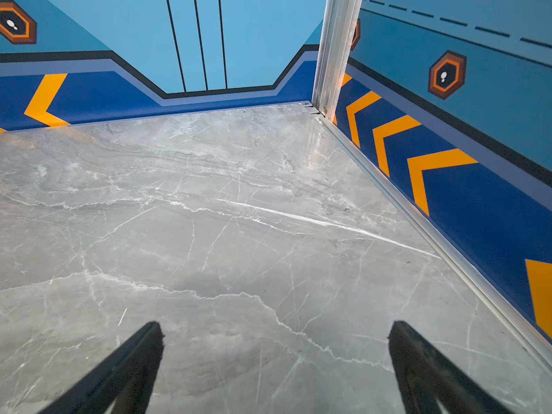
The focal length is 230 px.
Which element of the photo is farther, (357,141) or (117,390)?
(357,141)

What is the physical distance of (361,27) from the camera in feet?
1.212

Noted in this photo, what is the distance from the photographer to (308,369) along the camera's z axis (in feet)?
0.524

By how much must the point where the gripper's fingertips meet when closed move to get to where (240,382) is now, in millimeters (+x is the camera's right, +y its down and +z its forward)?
(-21, 58, 57)

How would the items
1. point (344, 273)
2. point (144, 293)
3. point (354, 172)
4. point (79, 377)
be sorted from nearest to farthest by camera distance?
point (79, 377) < point (144, 293) < point (344, 273) < point (354, 172)

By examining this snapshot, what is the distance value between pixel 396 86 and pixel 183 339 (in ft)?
1.254

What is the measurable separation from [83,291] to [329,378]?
19.4 centimetres

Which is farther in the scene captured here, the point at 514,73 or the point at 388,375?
the point at 514,73

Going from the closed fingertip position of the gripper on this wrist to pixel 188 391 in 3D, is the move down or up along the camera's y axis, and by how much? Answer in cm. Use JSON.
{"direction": "down", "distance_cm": 6.0}

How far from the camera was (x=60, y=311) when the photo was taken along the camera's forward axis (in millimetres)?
173

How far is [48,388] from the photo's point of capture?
144 millimetres

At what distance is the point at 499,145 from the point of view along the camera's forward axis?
23.3 cm

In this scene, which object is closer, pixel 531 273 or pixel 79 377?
pixel 79 377

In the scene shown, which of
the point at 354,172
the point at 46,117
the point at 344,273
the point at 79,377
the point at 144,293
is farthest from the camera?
the point at 46,117

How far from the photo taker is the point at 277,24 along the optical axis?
38.3cm

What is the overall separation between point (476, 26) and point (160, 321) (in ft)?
1.263

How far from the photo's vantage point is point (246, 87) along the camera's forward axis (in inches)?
17.06

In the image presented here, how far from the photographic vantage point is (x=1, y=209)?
230 mm

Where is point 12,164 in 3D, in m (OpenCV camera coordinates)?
(-0.313, -0.047, 0.273)

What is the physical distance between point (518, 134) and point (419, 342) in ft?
0.827

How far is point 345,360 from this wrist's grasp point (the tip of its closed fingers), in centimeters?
10.0

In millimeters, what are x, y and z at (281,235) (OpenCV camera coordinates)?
(5, 26, 231)

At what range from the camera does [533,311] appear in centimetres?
23.0

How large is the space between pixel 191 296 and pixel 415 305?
182 mm

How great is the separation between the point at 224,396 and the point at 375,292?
133mm

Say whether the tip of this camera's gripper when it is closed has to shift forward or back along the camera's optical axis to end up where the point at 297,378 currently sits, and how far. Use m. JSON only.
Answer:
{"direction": "forward", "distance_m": 0.060}

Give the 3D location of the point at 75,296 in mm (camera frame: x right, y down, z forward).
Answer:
(-155, 65, 180)
